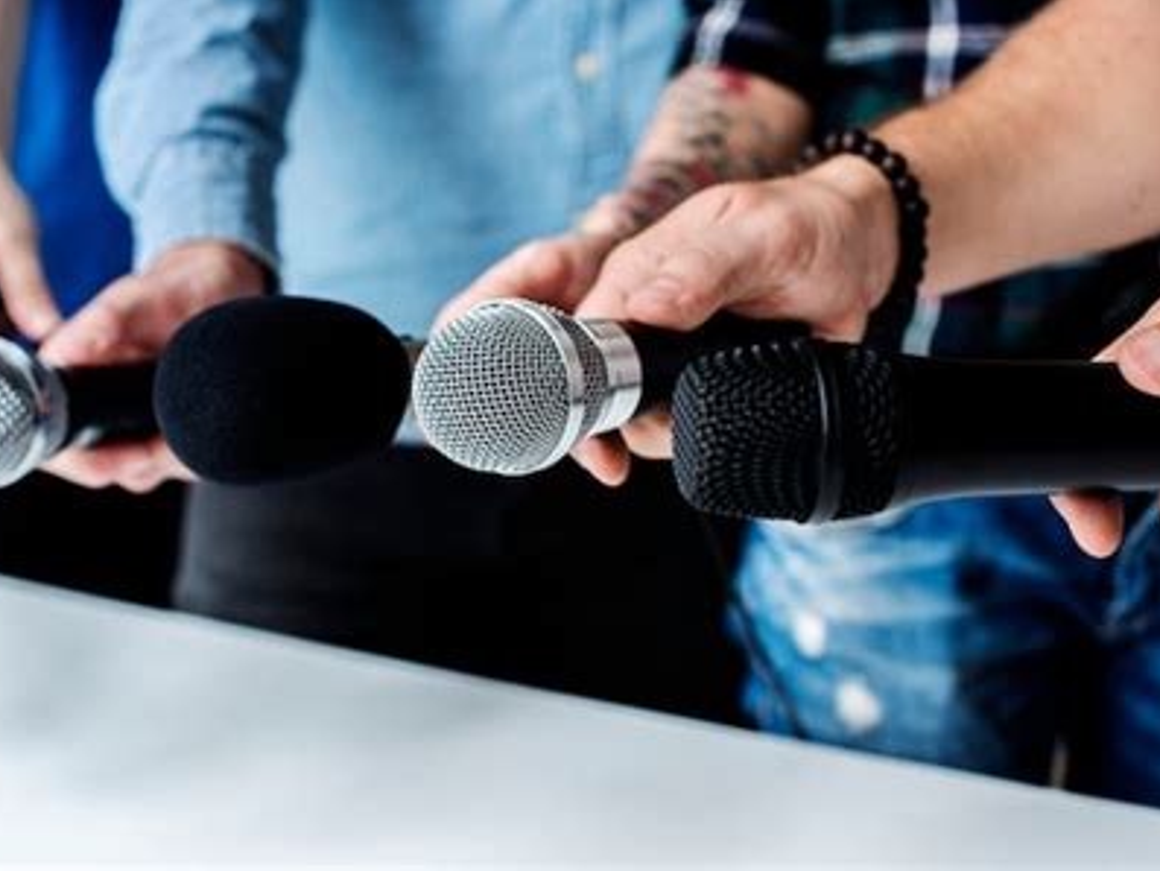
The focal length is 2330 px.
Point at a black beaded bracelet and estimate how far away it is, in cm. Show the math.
Location: (907, 229)
Endpoints: (866, 132), (901, 343)
Size in pixels = √((901 − 866)² + (343 − 132)²) = 214 px
Real size ≈ 7.3 cm
Distance = focal length × real size / size in pixels = 2330 × 7.3 / 214 = 79.5 cm
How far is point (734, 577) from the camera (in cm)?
105.1
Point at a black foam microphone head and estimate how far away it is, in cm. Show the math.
Location: (279, 390)
Endpoints: (156, 404), (407, 372)
Size in pixels = √((407 − 156)² + (404 − 372)²) = 253 px
Real size ≈ 7.8 cm
Distance = focal length × real size / size in pixels = 2330 × 7.8 / 253 = 71.8 cm
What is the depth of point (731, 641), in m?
1.07
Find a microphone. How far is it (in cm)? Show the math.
Location: (550, 381)
Endpoints: (416, 407), (802, 328)
Size in pixels = √((802 − 416)² + (407 − 328)²) = 394 px
Real size ≈ 11.0 cm
Distance = focal length × real size / size in pixels = 2330 × 11.0 / 394 = 65.1 cm
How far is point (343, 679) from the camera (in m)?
0.96
